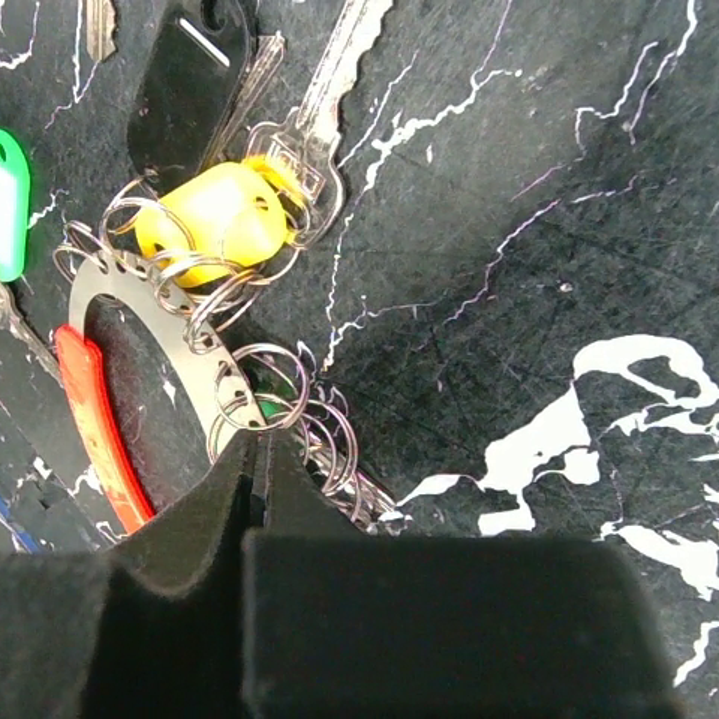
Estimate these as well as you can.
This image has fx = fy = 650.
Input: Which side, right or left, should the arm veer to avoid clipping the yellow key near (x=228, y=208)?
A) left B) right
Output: B
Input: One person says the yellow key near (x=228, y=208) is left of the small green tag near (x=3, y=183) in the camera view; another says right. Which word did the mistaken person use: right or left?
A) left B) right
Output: A
